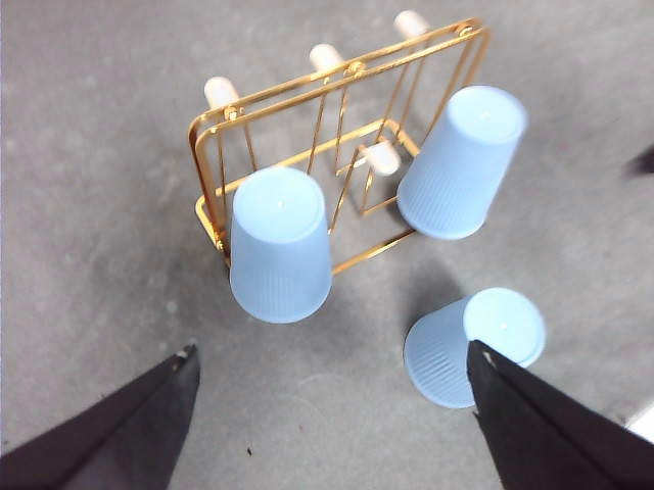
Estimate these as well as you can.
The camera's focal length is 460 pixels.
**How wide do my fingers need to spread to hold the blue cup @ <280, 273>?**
0.065 meters

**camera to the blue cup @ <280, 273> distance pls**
0.299 meters

